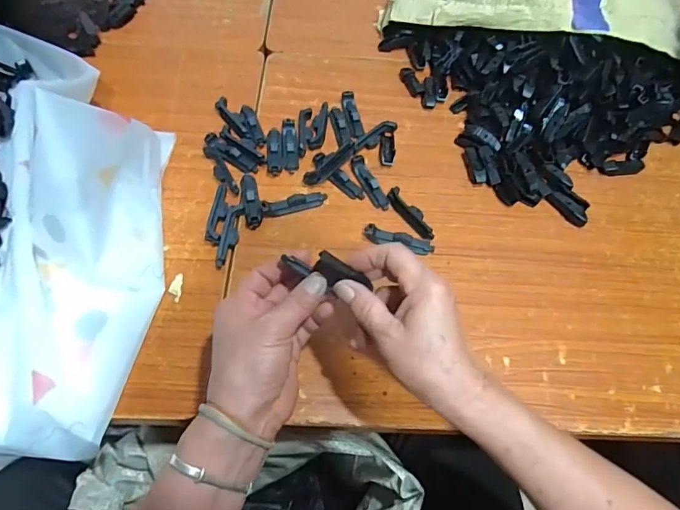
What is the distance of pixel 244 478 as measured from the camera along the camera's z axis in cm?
30.0

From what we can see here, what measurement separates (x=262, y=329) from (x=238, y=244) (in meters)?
0.187

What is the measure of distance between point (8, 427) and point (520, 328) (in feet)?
1.551

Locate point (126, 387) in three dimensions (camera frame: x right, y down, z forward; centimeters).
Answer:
(-19.1, 11.8, 40.4)

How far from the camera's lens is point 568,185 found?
531 millimetres

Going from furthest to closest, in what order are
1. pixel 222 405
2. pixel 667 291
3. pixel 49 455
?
pixel 667 291, pixel 49 455, pixel 222 405

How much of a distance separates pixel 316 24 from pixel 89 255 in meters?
0.472

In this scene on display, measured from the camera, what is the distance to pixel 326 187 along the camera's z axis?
1.716 ft

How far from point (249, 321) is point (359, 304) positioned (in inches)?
3.18

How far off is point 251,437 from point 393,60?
0.554m

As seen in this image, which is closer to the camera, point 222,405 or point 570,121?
point 222,405

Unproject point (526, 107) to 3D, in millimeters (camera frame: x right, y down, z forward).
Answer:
(244, -193, 582)

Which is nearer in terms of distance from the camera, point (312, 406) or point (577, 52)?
point (312, 406)

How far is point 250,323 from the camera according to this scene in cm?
31.9

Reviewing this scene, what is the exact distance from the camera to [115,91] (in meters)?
0.581

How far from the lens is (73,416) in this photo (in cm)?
38.2

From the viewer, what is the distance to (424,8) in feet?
2.015

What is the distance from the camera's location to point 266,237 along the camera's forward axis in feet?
1.619

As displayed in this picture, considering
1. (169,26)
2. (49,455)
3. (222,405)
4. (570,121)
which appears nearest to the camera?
(222,405)

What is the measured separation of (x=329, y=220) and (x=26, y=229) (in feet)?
0.976

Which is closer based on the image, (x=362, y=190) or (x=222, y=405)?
(x=222, y=405)

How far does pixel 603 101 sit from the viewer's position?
563 millimetres

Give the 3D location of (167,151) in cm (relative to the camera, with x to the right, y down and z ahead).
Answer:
(-20.8, -12.5, 54.5)
